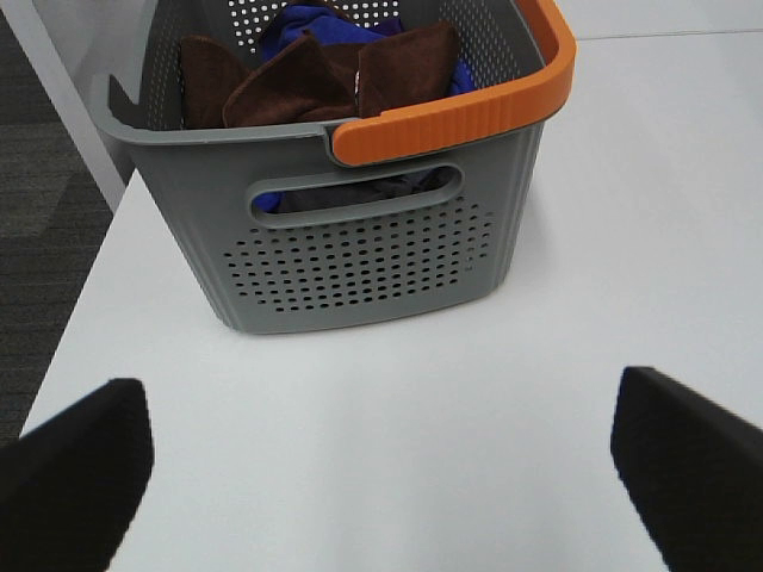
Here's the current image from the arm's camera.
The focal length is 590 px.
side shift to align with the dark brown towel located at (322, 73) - Left 4.0cm.
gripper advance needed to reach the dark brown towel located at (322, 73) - 39.9cm.
